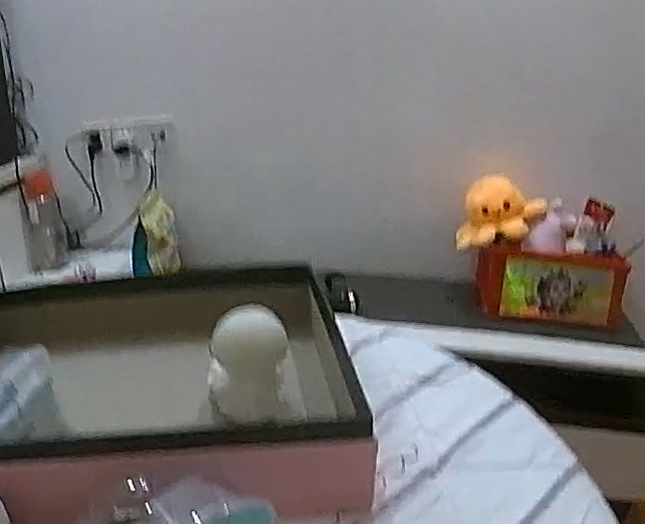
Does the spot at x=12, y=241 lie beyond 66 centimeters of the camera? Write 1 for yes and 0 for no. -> 1
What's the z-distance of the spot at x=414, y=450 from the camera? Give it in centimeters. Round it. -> 36 centimeters
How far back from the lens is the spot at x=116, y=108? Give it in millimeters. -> 1477 millimeters
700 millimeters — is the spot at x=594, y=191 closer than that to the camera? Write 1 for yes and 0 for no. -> 0
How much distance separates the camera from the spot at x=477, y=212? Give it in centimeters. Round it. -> 132 centimeters
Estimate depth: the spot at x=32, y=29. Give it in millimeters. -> 1420 millimeters
